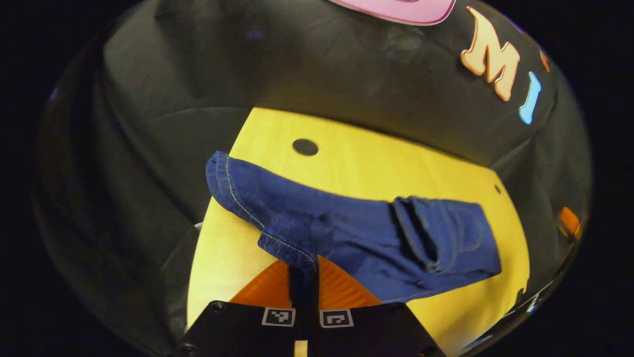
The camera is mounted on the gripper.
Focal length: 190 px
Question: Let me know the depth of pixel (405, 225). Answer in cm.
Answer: 23.7 cm

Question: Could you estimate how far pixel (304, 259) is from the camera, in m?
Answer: 0.132 m

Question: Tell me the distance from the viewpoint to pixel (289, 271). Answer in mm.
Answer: 116 mm

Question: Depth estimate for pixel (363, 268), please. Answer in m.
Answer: 0.196 m

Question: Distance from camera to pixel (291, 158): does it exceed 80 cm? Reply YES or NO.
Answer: NO

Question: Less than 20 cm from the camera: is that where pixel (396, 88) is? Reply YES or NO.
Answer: NO

